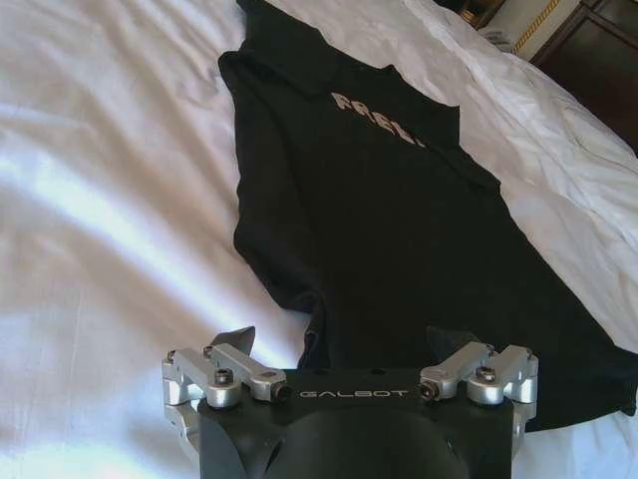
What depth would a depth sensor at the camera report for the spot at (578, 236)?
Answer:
69.7 cm
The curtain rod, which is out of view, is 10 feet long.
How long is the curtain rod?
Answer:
The curtain rod is 10 feet long.
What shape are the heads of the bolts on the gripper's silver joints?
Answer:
round
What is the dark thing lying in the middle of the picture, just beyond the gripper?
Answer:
a black shirt
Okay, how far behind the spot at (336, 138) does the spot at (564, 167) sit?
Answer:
46.9 cm
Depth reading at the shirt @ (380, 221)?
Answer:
41.3 cm
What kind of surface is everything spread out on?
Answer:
white bed sheets
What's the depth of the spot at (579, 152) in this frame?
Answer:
100.4 cm
